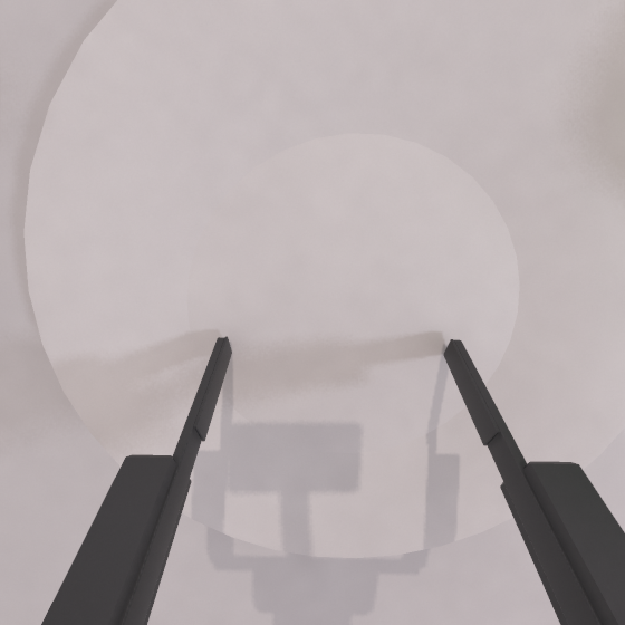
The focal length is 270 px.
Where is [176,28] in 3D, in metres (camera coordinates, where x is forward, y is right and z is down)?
(0.084, -0.042, -0.087)

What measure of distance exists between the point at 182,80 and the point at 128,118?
0.87 inches

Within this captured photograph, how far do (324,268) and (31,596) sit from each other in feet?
0.970

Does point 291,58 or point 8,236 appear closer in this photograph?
point 291,58

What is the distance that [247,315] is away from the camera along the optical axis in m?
0.123

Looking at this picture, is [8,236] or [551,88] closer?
[551,88]

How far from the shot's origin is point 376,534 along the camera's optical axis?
14.3 centimetres

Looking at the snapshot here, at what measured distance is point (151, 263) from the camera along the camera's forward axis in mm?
112

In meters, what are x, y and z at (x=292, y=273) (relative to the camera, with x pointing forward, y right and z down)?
(0.117, -0.008, -0.016)

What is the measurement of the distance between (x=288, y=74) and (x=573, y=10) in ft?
0.283

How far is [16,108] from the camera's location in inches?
4.11

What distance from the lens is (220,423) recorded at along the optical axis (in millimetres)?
136

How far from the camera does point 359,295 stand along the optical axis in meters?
0.119

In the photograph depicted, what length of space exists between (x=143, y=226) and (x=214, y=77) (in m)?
0.058

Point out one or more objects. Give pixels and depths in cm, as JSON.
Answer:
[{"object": "plate", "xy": [338, 251], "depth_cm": 11.4}]

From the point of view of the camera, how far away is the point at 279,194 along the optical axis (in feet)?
0.355

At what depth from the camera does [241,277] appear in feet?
0.386
